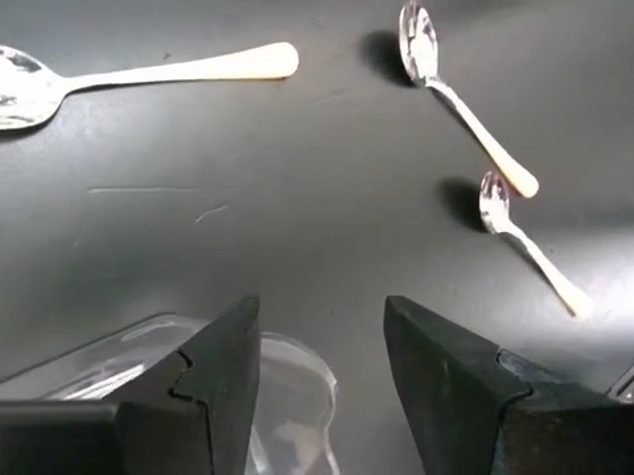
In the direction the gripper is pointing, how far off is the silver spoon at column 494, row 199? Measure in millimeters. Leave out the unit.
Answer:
184
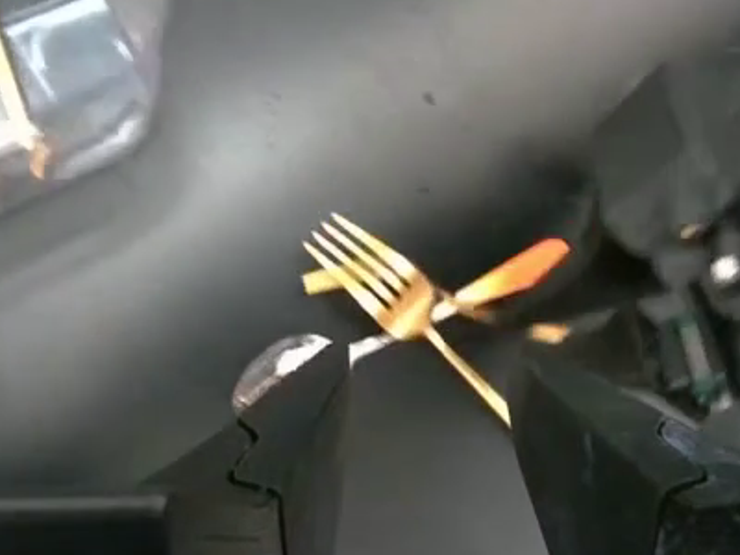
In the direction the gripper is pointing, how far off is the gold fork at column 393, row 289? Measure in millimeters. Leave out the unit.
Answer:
153
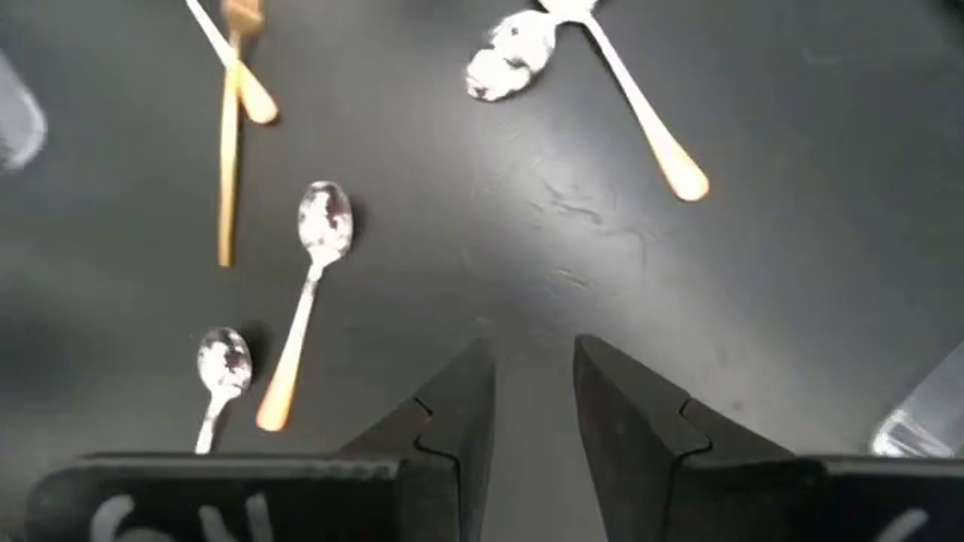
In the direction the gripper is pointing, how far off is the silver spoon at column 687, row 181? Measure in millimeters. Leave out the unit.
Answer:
218
